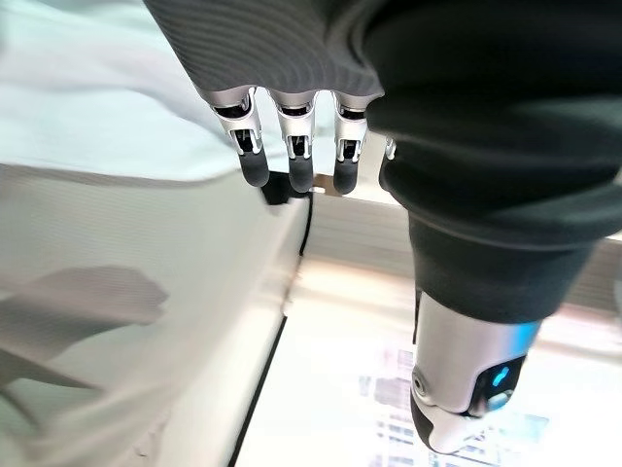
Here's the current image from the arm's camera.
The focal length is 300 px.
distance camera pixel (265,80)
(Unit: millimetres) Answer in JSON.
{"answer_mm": 78}

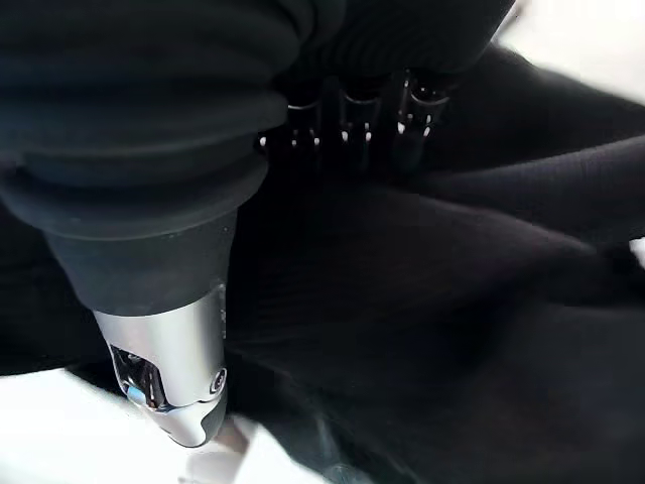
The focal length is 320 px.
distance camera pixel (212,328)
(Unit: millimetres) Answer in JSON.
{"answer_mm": 77}

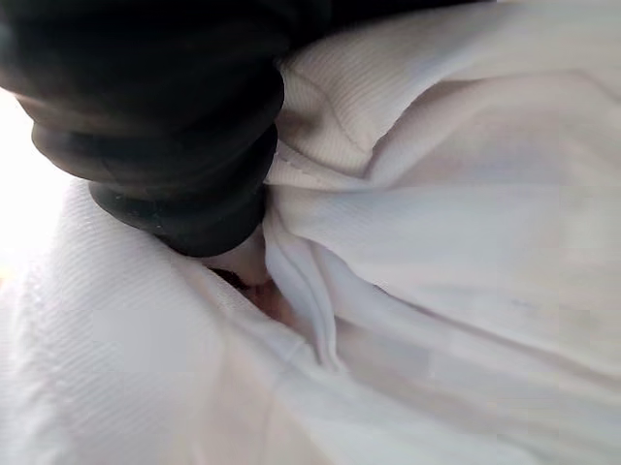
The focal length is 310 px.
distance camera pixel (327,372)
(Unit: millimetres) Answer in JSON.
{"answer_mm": 84}

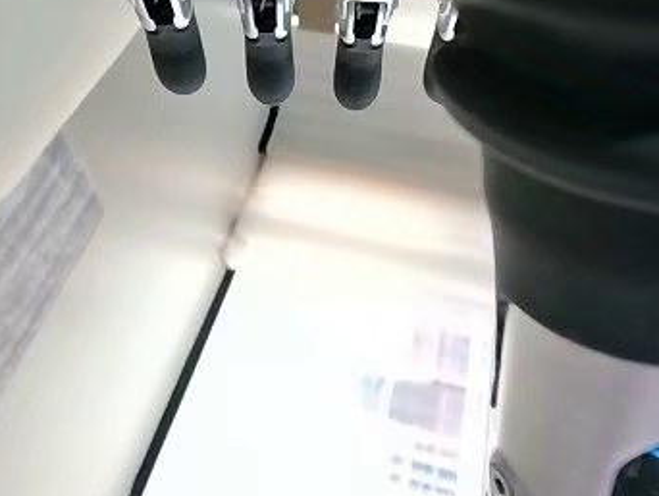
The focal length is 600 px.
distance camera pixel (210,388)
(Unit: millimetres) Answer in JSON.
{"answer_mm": 2262}

